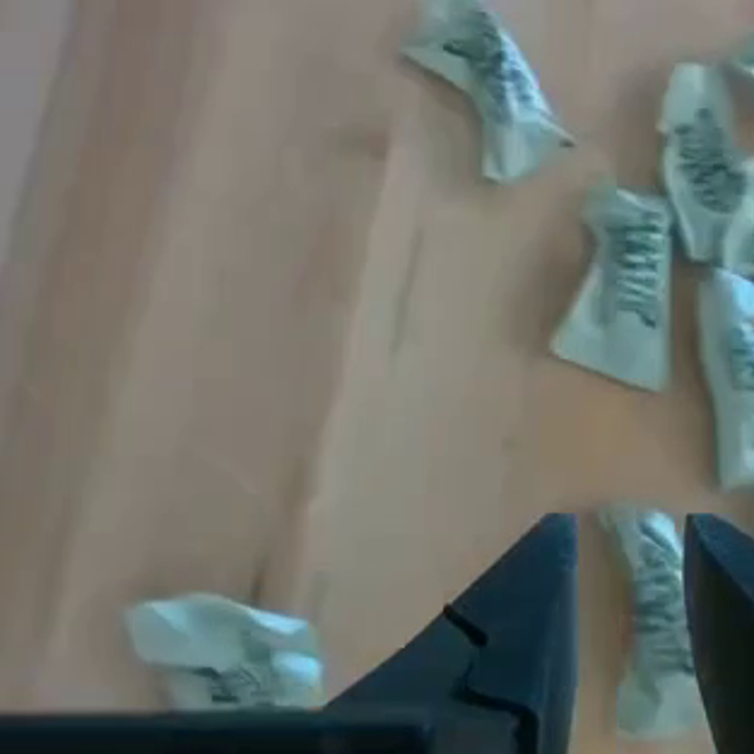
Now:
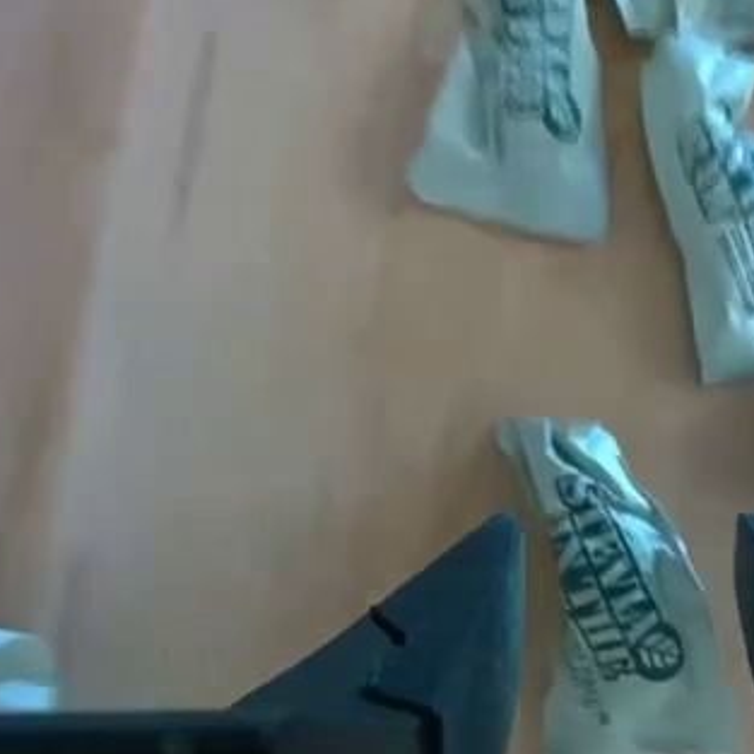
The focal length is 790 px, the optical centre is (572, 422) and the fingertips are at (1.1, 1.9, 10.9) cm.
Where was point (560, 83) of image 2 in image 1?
[651, 292]
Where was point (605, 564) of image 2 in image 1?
[669, 601]
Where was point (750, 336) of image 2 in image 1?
out of view
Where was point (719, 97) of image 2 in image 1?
[749, 316]
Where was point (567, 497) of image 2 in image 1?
[646, 558]
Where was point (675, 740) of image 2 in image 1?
[697, 716]
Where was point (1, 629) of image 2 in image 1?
[290, 617]
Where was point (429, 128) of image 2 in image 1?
[569, 315]
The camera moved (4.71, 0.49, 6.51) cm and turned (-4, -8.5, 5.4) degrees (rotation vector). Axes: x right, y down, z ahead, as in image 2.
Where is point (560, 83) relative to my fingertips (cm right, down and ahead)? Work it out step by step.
Same point in image 1: (651, 292)
Lens distortion: small
With the camera's turn undone = (651, 292) rotated by (4, 8.5, -5.4) degrees = (758, 218)
Shift in x = 758 - 560 = 198 px
Pixels from centre = 758 - 572 = 186 px
Depth = (focal length * move right - pixels from centre * move ahead) / shift = (790 * 4.71 - 186 * 6.51) / 198 = (3720.9 - 1210.86) / 198 = 2510.04 / 198 = 12.7 cm
Right of the camera = (x - centre x) * depth / focal length = (560 - 572) * 12.7 / 790 = -0.2 cm
Down from the camera = (y - centre y) * depth / focal length = (83 - 422) * 12.7 / 790 = -5.4 cm
Offset = (right, down, depth) - fingertips = (-0.2, -5.4, 12.7) - (1.1, 1.9, 10.9) = (-1.3, -7.3, 1.8) cm
Would the fingertips close on that exact spot? no
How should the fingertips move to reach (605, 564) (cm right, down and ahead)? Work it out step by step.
Same point in image 1: (669, 601)
Lens distortion: small
With the camera's turn undone = (669, 601) rotated by (4, 8.5, -5.4) degrees = (803, 533)
Shift in x = 803 - 605 = 198 px
Pixels from centre = 803 - 572 = 231 px
Depth = (focal length * move right - pixels from centre * move ahead) / shift = (790 * 4.71 - 231 * 6.51) / 198 = (3720.9 - 1503.81) / 198 = 2217.09 / 198 = 11.2 cm
Right of the camera = (x - centre x) * depth / focal length = (605 - 572) * 11.2 / 790 = 0.5 cm
Down from the camera = (y - centre y) * depth / focal length = (564 - 422) * 11.2 / 790 = 2.0 cm
Offset = (right, down, depth) - fingertips = (0.5, 2.0, 11.2) - (1.1, 1.9, 10.9) = (-0.6, 0.1, 0.3) cm
Would the fingertips close on that exact spot? yes
